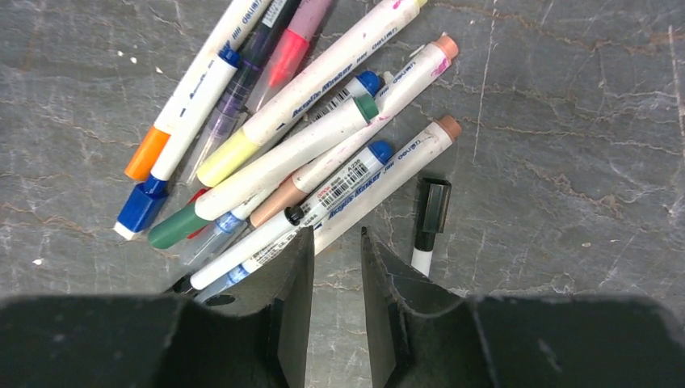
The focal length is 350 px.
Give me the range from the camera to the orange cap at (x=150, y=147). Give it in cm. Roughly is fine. 17 centimetres.
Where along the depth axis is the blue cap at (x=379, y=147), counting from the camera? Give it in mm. 158 millimetres.
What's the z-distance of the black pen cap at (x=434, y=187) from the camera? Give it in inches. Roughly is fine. 6 inches.
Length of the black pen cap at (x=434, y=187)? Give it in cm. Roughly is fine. 3 centimetres.
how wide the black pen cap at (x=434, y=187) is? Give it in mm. 13 millimetres.
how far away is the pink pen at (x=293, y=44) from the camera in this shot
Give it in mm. 151 millimetres.
